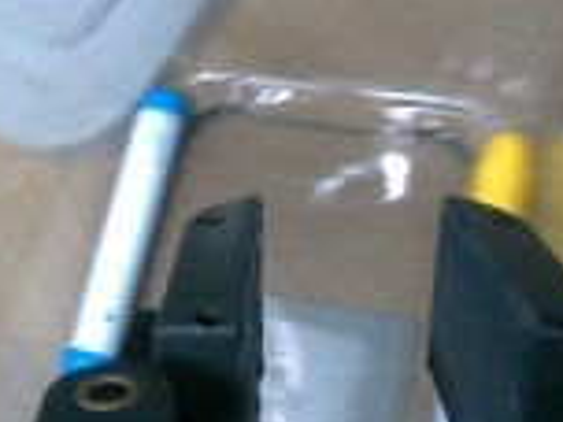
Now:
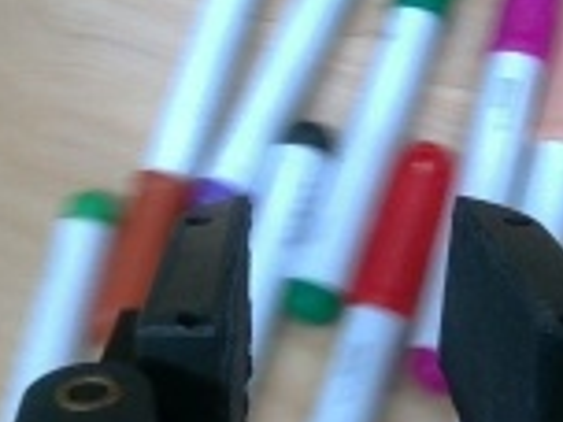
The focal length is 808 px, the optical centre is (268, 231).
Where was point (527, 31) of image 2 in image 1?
out of view
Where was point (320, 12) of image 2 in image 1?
out of view
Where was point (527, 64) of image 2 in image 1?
out of view
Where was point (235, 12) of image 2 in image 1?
out of view
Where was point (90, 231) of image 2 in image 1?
out of view
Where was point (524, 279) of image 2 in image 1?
on the gripper
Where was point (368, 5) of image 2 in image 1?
out of view
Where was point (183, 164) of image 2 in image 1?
out of view
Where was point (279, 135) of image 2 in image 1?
out of view
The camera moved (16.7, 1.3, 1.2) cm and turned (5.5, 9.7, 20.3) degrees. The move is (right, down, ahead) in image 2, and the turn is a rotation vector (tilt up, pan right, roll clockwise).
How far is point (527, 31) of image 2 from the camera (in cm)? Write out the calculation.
In image 1: out of view, so can't triangulate
Depth by eye ~ 21.1 cm
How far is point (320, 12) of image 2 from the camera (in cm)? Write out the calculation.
In image 1: out of view, so can't triangulate
Depth by eye ~ 22.5 cm
